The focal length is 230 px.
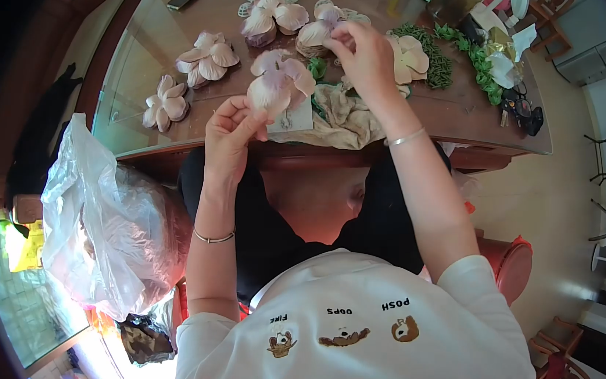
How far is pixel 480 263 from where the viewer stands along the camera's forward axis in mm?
196

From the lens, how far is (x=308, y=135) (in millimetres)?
349

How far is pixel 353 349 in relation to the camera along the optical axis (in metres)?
0.156

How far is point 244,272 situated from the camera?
0.444 m

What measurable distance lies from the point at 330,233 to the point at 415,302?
67.9 cm

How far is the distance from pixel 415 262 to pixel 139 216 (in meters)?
0.461

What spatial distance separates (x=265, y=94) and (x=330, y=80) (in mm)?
186

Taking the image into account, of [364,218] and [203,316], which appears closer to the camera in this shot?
[203,316]

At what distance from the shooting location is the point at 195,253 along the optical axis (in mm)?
303

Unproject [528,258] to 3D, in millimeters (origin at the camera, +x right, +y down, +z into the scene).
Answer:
(804, 238, 467)

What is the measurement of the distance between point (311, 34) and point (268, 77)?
14.5cm

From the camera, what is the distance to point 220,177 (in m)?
0.273

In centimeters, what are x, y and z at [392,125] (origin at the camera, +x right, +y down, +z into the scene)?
(11.1, -8.2, 25.9)

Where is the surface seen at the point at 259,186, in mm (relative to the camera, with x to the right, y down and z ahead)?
(-92, -8, 468)

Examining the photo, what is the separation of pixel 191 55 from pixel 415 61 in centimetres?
39.5

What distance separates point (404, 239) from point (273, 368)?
292 millimetres

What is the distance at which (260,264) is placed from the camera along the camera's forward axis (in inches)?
17.59

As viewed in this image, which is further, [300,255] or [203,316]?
[300,255]

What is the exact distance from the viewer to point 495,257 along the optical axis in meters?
0.542

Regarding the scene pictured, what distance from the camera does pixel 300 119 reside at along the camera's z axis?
33.6 cm
